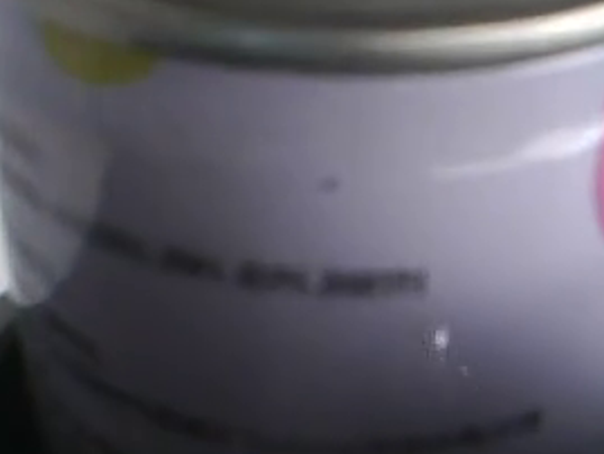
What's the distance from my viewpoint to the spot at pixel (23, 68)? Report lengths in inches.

About 2.8 in.

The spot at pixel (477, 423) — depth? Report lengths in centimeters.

About 7.8 cm.

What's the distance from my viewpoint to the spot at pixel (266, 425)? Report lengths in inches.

About 3.0 in.

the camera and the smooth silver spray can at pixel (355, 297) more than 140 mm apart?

No.

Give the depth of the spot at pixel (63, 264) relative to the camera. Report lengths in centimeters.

About 7.6 cm.

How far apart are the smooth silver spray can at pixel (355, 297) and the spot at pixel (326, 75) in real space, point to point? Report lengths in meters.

About 0.015 m.

